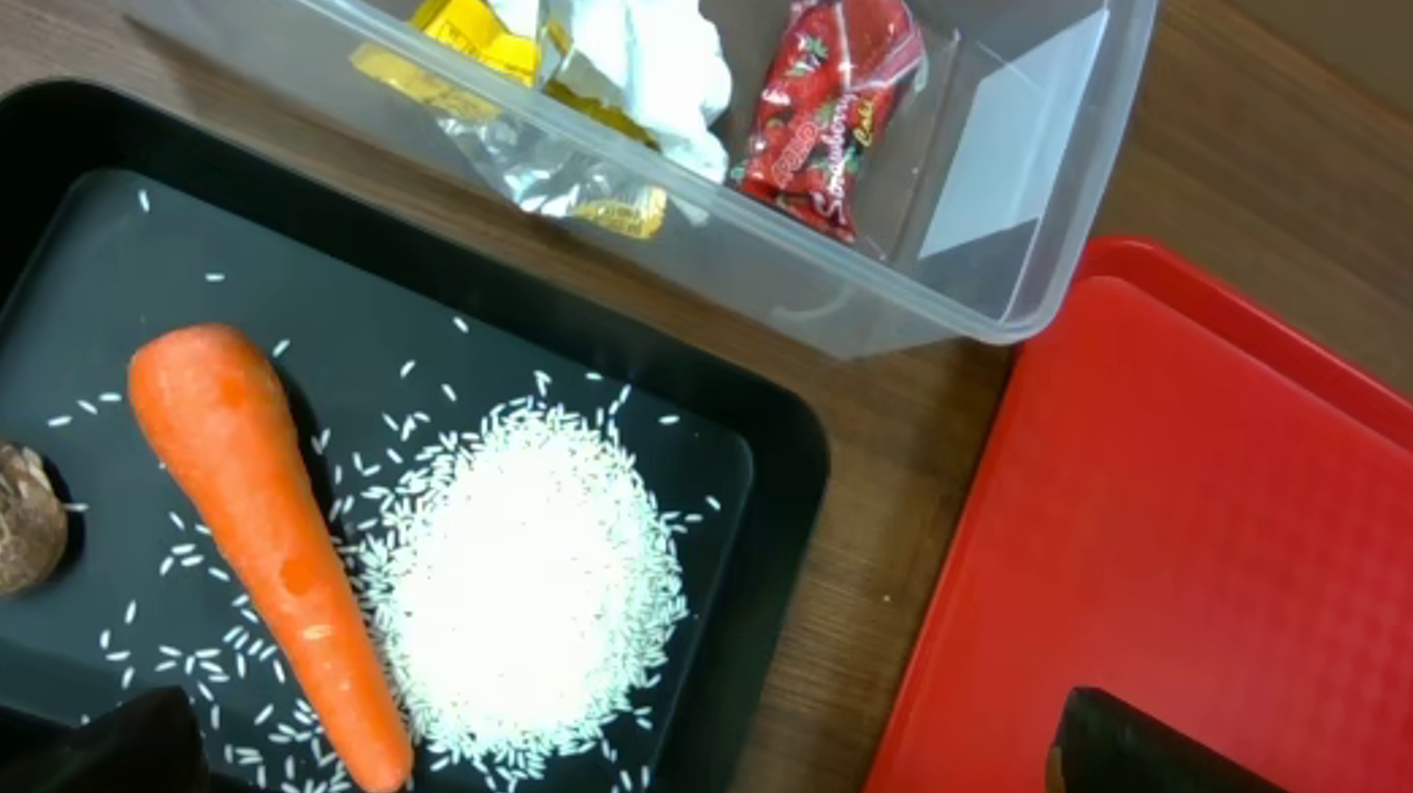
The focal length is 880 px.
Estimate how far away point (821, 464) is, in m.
0.289
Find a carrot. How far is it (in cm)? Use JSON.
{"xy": [204, 380], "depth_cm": 24.4}
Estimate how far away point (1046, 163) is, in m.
0.279
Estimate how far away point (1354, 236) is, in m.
0.420
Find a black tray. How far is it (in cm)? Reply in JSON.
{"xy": [112, 231], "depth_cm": 27.7}
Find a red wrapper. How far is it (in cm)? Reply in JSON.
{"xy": [845, 58], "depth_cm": 32.2}
